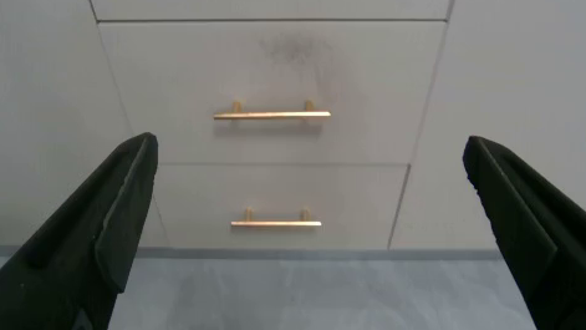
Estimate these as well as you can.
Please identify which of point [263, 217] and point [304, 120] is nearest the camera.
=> point [304, 120]
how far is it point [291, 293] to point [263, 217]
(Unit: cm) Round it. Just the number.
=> 16
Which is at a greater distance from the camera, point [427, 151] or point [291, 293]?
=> point [291, 293]
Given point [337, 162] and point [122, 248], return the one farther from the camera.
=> point [337, 162]
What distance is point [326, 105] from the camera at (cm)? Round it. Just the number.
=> 57
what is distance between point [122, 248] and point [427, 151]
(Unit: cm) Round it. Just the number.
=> 60
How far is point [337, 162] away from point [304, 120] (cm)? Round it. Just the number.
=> 11
